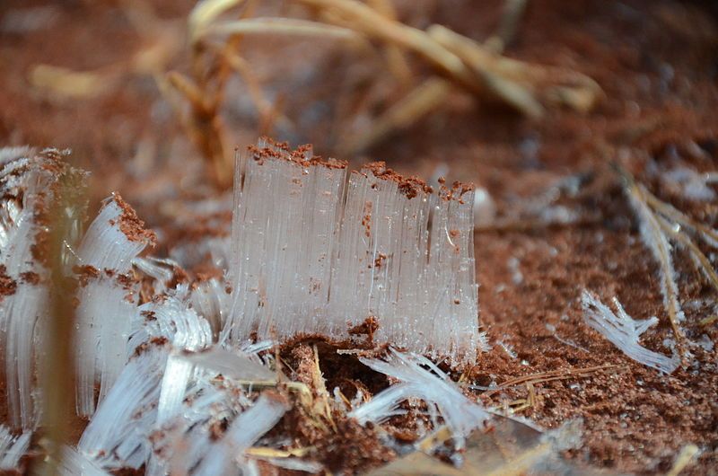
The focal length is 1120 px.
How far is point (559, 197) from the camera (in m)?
0.254
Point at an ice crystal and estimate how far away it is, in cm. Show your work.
Position in the image: (351, 253)
Opposite edges: (234, 221), (477, 289)
Apparent size = √((477 - 234)² + (289 - 221)²) = 252 px
Real size ≈ 4.1 cm
Depth = focal length × real size / apparent size = 1120 × 4.1 / 252 = 18.2 cm
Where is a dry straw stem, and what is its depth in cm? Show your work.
Position in the image: (663, 262)
Opposite edges: (626, 172), (685, 357)
Apparent size = √((685 - 626)² + (357 - 172)²) = 194 px
Real size ≈ 3.7 cm
Depth = focal length × real size / apparent size = 1120 × 3.7 / 194 = 21.4 cm
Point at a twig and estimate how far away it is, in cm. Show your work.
Position in the image: (550, 376)
Opposite edges: (484, 394), (620, 365)
Apparent size = √((620 - 484)² + (394 - 365)²) = 139 px
Real size ≈ 2.3 cm
Depth = focal length × real size / apparent size = 1120 × 2.3 / 139 = 18.5 cm
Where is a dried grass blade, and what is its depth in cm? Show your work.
Position in the image: (283, 29)
Opposite edges: (209, 27), (362, 36)
Apparent size = √((362 - 209)² + (36 - 27)²) = 153 px
Real size ≈ 3.3 cm
Depth = focal length × real size / apparent size = 1120 × 3.3 / 153 = 24.2 cm
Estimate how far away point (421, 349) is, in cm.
18.5
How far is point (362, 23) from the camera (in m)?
0.266
